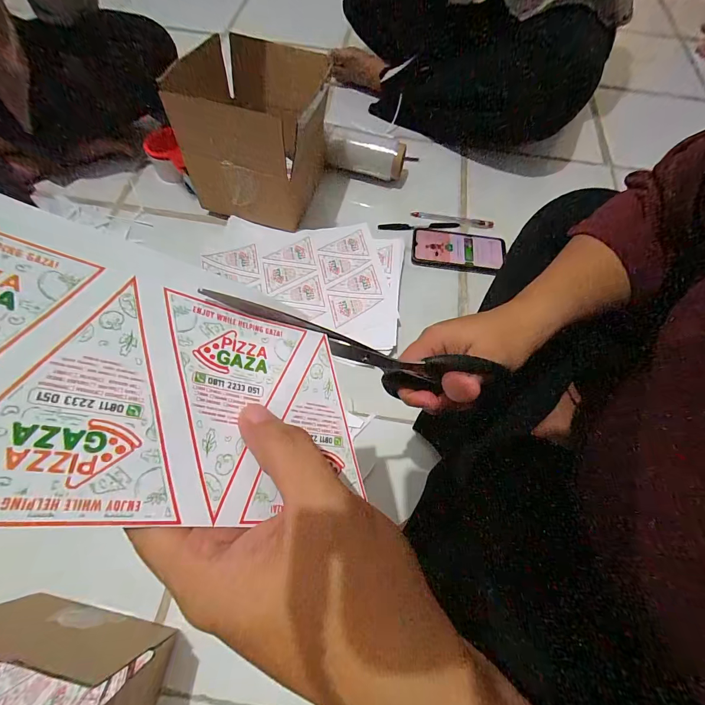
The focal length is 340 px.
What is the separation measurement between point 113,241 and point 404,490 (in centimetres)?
61.5

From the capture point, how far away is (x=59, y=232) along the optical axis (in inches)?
22.35

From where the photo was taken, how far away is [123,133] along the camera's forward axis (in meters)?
0.623

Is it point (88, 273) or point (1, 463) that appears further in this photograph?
point (88, 273)

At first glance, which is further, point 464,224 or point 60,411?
point 464,224

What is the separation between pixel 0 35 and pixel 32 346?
733 millimetres

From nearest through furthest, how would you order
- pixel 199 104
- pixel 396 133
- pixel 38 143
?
pixel 199 104 < pixel 38 143 < pixel 396 133

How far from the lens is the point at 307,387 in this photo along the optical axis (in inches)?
6.16

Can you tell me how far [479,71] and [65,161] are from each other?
826mm

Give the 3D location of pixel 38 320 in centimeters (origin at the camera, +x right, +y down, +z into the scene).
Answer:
(-9.8, -1.0, 10.5)

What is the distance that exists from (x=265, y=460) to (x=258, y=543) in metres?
0.025

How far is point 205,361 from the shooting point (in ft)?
0.443

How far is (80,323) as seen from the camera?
113mm

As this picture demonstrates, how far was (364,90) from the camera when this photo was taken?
0.781 metres

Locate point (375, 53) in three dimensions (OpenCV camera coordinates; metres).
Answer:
(0.057, -0.736, 0.830)

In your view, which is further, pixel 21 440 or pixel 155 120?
pixel 155 120

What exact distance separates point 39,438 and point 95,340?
34mm

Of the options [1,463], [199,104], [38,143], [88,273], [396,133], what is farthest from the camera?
[396,133]

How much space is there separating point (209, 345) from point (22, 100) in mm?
744

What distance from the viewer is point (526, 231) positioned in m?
0.449

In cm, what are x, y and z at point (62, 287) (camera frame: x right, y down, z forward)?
(-9.7, -2.2, 11.3)

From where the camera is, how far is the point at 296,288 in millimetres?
540

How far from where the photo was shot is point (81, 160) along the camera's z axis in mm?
624
